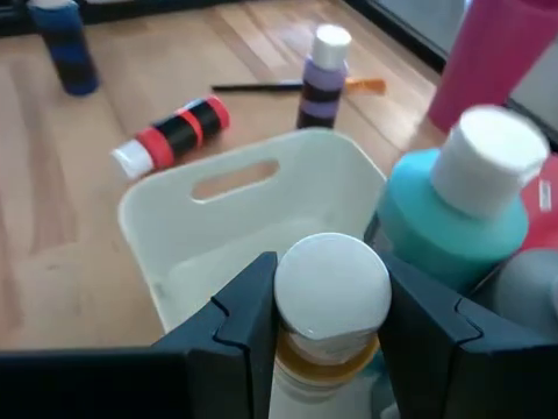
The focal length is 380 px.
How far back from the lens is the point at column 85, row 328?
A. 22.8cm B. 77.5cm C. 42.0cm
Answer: A.
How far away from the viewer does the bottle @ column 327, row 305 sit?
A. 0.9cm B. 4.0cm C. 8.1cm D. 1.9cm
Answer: C.
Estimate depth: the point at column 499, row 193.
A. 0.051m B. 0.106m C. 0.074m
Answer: B.
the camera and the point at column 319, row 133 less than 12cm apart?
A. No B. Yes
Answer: A.
